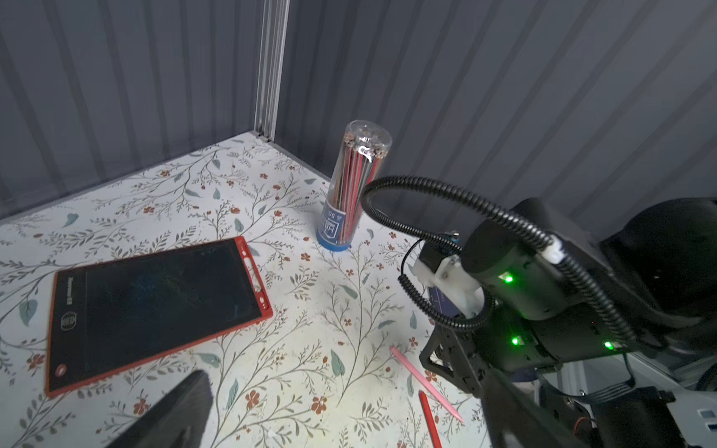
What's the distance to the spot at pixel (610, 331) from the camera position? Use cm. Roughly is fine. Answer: 19
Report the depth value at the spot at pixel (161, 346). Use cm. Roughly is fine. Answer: 30
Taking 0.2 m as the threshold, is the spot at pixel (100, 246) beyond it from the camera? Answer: Yes.
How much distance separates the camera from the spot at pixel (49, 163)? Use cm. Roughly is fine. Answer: 37
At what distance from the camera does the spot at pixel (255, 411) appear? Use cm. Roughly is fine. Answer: 29
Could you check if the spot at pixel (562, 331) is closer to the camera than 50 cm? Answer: Yes.
